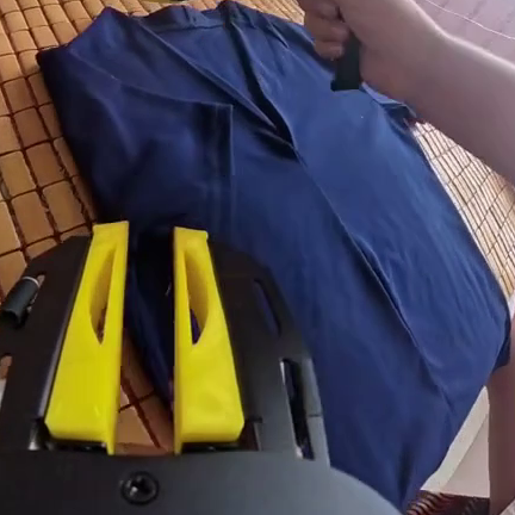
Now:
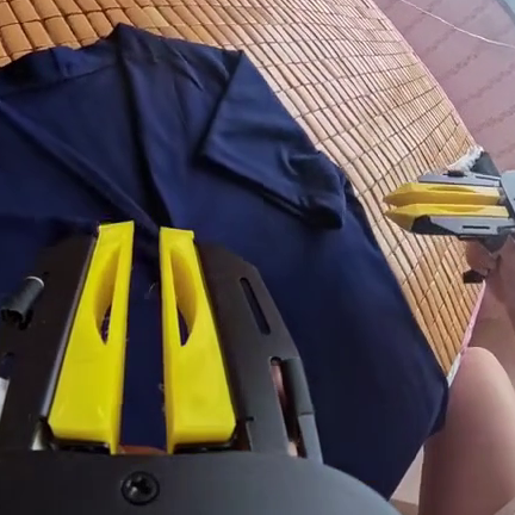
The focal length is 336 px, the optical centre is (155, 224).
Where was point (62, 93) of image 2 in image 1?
[193, 36]
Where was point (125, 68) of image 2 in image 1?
[233, 28]
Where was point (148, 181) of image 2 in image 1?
[261, 94]
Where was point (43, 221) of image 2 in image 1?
[192, 104]
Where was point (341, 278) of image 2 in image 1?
[409, 186]
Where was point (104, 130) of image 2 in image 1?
[225, 61]
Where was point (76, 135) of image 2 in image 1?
[207, 61]
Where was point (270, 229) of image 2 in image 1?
[350, 139]
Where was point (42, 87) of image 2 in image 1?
[178, 30]
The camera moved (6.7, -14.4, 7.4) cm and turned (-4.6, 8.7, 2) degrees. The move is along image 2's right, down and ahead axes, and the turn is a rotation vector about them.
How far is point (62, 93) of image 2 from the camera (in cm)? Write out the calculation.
Match in image 1: (193, 36)
Lens distortion: too large to triangulate
Depth by eye ≈ 28.7 cm
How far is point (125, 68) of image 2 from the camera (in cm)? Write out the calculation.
Match in image 1: (233, 28)
Lens distortion: too large to triangulate
Depth by eye ≈ 32.1 cm
